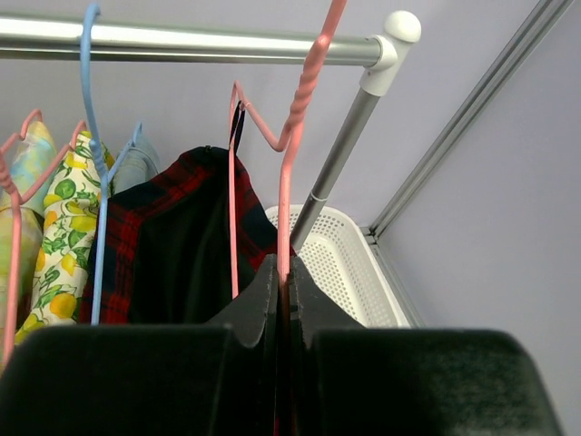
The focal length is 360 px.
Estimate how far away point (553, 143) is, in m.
0.59
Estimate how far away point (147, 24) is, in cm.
18.4
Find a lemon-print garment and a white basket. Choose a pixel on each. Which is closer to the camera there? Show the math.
Lemon-print garment: pixel (73, 197), depth: about 33.0 cm
White basket: pixel (336, 253), depth: about 84.7 cm
Comparison: 33.0 < 84.7
Closer: lemon-print garment
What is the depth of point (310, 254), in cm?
82.5
